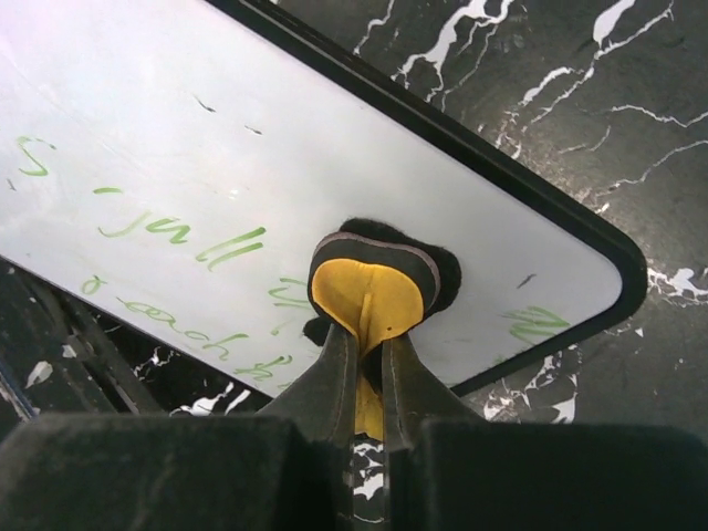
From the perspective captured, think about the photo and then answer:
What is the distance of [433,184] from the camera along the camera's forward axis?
0.372 ft

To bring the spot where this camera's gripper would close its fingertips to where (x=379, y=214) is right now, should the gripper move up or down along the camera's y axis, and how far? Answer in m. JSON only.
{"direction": "up", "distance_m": 0.033}

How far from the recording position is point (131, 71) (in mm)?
122

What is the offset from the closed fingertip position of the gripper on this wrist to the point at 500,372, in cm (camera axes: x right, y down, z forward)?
(5.2, 1.8, 1.6)

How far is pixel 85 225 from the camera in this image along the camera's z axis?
7.52 inches

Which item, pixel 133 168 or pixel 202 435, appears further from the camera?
pixel 133 168

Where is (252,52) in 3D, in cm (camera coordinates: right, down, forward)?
(-2.2, -4.6, 10.5)

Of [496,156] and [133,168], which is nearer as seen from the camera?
[496,156]

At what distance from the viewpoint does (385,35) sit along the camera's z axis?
0.824 ft

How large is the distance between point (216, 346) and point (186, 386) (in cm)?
9.2

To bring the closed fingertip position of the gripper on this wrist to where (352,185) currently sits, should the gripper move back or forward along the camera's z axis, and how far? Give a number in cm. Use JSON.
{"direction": "back", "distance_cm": 2.6}

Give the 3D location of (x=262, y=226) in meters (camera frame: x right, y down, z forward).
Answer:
(-0.028, -0.012, 0.150)

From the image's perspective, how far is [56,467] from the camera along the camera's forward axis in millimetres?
34

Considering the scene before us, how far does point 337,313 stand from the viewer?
123 mm

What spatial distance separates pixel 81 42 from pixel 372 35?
0.547 feet

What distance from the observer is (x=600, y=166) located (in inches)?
8.74

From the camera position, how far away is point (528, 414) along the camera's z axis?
242mm

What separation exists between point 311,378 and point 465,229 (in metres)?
0.053

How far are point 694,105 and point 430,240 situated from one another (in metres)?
0.168

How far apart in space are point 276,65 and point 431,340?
101 mm

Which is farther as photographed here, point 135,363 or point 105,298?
point 135,363

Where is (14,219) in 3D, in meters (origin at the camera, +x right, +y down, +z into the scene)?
(-0.144, -0.019, 0.210)

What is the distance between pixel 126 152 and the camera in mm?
147

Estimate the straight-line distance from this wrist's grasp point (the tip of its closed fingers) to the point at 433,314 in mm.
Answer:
26

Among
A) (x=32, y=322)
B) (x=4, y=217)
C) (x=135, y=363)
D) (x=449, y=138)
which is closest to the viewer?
(x=449, y=138)

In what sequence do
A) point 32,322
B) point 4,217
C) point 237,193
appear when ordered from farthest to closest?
point 32,322 > point 4,217 > point 237,193

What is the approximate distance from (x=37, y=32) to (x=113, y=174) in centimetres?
4.5
